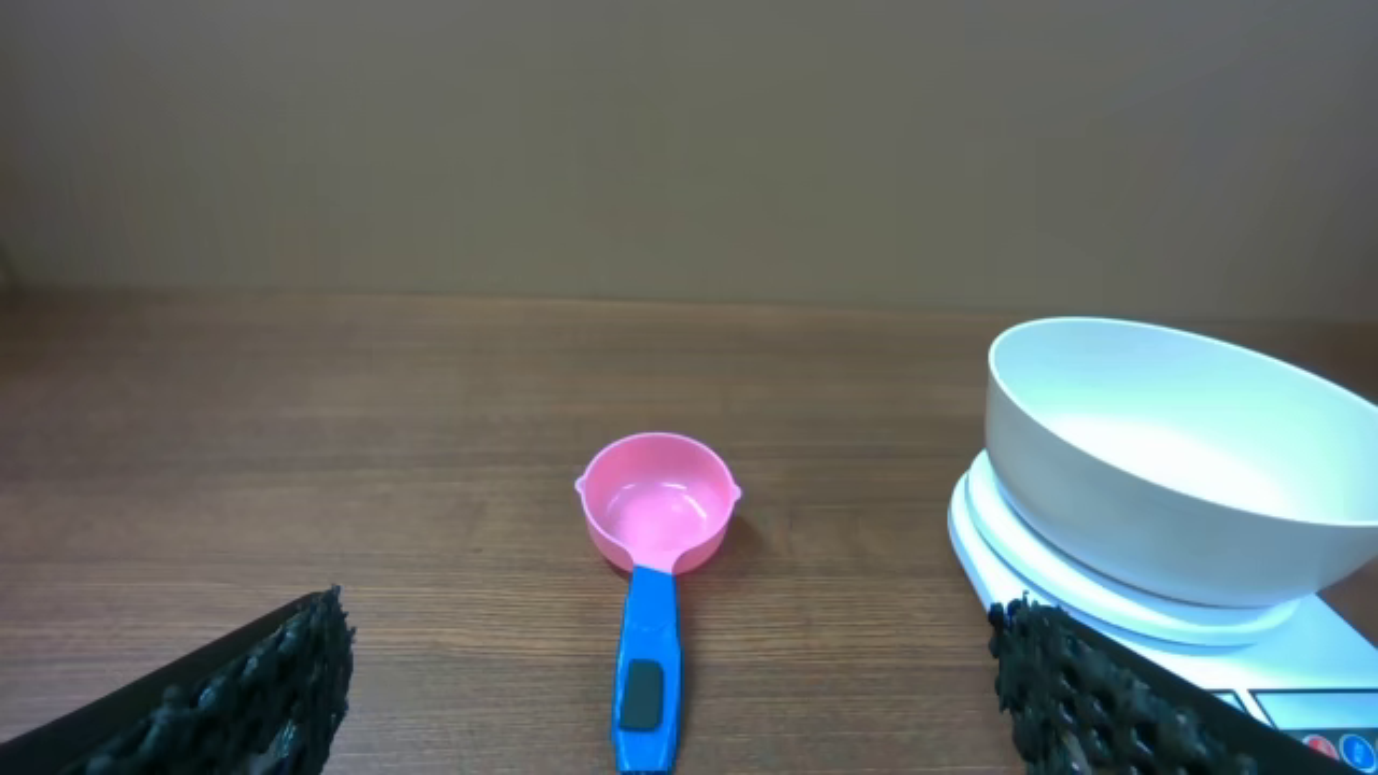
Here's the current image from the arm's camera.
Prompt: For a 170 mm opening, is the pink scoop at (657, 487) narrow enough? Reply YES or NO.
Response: YES.

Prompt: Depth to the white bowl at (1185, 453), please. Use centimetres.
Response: 35.7 cm.

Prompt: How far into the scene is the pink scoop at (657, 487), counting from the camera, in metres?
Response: 0.369 m.

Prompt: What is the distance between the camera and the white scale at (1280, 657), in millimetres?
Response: 282 mm.

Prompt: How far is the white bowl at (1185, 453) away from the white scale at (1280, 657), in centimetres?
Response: 10.8 cm.

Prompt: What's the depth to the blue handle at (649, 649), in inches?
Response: 10.8 in.

